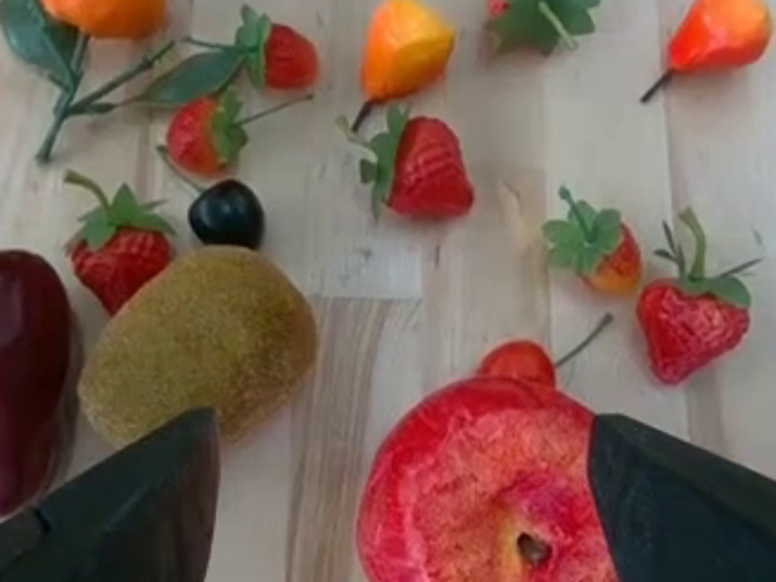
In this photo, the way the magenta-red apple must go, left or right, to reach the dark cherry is left.
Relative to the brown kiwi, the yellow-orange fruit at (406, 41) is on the right in the image.
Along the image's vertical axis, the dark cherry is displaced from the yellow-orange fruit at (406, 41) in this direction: down.
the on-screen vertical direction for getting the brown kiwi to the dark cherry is up
